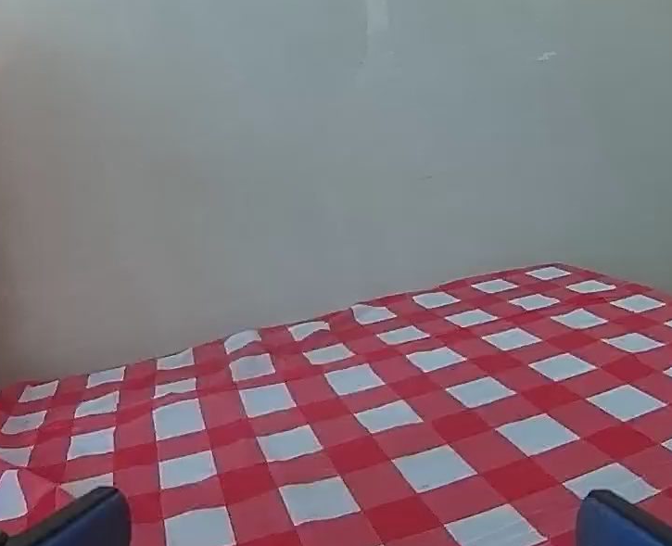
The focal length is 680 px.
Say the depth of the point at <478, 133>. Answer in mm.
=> Depth: 596 mm.
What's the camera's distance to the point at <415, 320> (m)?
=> Close to 0.52 m.
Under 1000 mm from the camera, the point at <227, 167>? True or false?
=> True
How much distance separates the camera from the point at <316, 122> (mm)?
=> Roughly 558 mm from the viewpoint.
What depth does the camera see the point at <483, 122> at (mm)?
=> The depth is 596 mm.
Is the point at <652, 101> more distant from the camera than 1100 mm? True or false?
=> False
